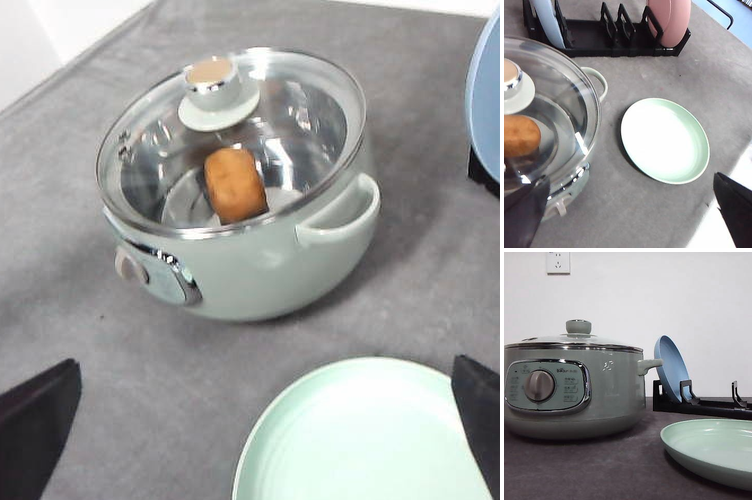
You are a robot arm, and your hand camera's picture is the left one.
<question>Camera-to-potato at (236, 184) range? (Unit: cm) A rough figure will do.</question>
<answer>46</answer>
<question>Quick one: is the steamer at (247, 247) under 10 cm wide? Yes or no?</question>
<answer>No</answer>
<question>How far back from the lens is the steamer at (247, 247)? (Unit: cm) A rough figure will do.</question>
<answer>38</answer>
